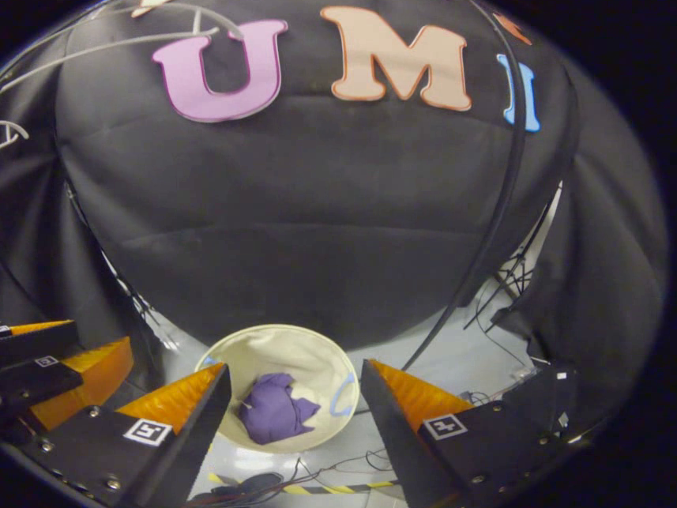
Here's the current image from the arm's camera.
| the spot at [302, 81] camera depth | 15.6 inches |
| the spot at [141, 223] camera depth | 19.9 inches |
| the spot at [475, 216] camera depth | 26.6 inches |
| the spot at [260, 162] camera depth | 19.9 inches |
